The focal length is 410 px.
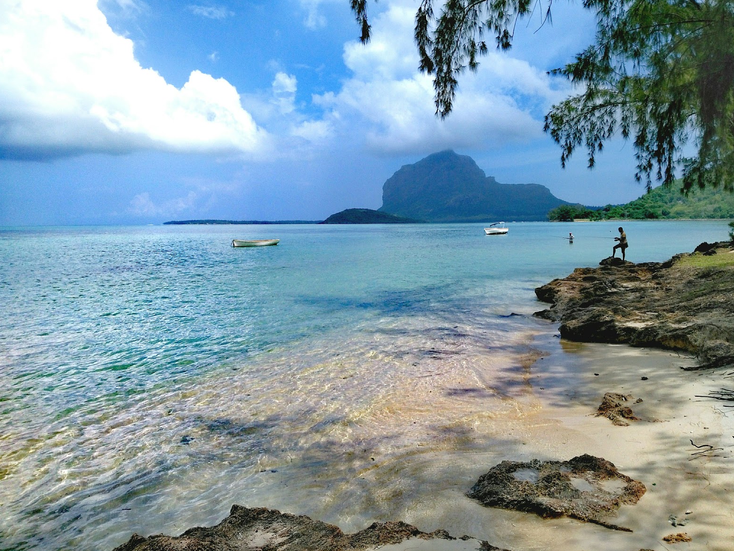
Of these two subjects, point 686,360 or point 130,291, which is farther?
point 130,291

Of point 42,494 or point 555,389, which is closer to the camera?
point 42,494

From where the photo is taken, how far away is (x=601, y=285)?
15.0 meters

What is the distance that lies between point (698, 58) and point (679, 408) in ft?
30.0

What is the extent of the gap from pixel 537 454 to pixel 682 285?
1182 cm

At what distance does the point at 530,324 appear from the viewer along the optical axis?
13043 mm

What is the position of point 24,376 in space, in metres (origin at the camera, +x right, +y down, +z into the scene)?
(-7.57, 2.23, 9.04)

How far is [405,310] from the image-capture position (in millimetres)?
16118

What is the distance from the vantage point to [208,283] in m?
25.2

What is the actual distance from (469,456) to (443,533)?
71.0 inches

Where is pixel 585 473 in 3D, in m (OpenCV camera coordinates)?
(2.13, 1.92, 3.99)

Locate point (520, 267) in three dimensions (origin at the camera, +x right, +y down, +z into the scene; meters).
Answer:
(11.91, -0.59, 31.80)

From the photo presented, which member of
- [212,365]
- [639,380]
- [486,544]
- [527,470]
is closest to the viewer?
[486,544]

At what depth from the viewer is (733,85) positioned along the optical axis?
10247 millimetres

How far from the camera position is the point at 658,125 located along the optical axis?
11.7 metres

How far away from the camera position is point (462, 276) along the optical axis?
87.6 ft

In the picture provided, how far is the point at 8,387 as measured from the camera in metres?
8.38

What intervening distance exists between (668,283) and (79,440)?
685 inches

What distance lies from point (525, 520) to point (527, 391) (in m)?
4.20

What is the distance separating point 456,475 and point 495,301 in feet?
46.2

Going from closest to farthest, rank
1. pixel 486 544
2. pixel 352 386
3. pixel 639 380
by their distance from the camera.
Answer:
1. pixel 486 544
2. pixel 639 380
3. pixel 352 386

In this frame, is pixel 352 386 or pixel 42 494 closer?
pixel 42 494

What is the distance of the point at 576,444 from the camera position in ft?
16.0
